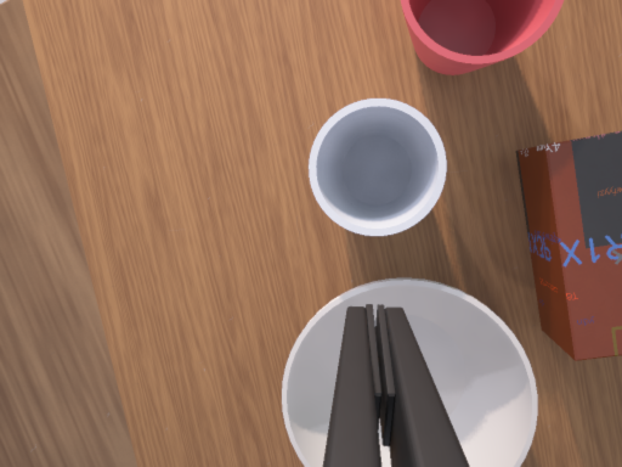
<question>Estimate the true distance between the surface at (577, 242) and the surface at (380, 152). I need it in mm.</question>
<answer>99 millimetres</answer>
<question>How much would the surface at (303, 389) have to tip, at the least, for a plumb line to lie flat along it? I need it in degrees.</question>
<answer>31 degrees</answer>
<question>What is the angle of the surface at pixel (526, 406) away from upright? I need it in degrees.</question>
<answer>9 degrees</answer>
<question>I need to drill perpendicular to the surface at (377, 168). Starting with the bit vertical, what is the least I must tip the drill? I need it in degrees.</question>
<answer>0 degrees</answer>
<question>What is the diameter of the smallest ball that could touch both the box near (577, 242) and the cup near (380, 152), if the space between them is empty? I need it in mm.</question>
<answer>42 millimetres</answer>
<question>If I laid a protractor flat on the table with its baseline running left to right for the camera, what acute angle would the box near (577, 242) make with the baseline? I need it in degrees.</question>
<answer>80 degrees</answer>
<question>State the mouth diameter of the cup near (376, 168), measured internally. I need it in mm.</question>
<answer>48 millimetres</answer>
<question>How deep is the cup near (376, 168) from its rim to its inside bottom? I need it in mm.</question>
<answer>57 millimetres</answer>
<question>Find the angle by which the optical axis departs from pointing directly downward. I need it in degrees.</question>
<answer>10 degrees</answer>
